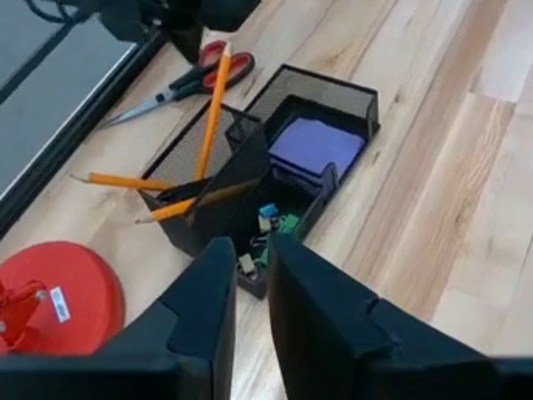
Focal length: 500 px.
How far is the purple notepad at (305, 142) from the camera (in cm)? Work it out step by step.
Actual size ≈ 7.8 cm
Edge pixels: (280, 133), (353, 160)
Size in pixels = √((353 - 280)² + (160 - 133)²) = 78 px
Depth = focal length × actual size / size in pixels = 500 × 7.8 / 78 = 50.0 cm
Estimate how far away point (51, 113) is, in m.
1.949
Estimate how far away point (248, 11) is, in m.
0.477
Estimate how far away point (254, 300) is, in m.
0.421
